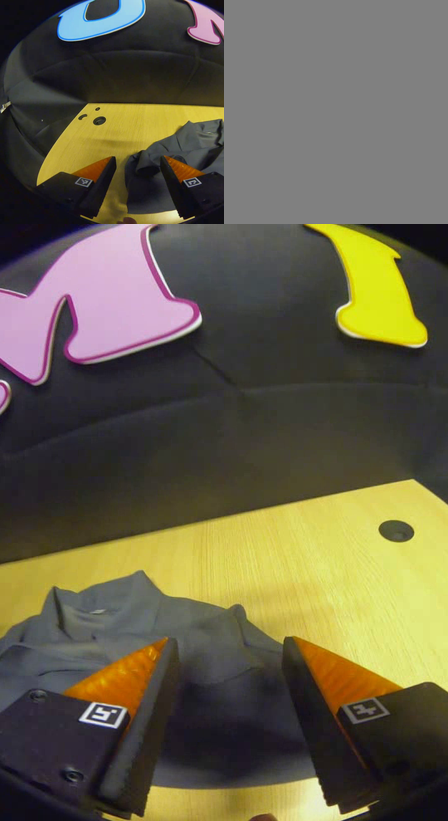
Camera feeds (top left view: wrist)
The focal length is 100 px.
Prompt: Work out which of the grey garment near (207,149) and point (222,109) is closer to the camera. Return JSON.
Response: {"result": "grey garment near (207,149)"}

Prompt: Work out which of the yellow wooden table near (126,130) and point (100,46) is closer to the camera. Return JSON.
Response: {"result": "point (100,46)"}

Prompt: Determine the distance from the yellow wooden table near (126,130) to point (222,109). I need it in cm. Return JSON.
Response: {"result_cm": 47.4}

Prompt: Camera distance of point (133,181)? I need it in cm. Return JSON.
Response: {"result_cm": 16.7}

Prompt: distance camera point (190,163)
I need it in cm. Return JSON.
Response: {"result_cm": 16.2}

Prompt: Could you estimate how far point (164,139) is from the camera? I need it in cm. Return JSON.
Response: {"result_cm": 25.3}

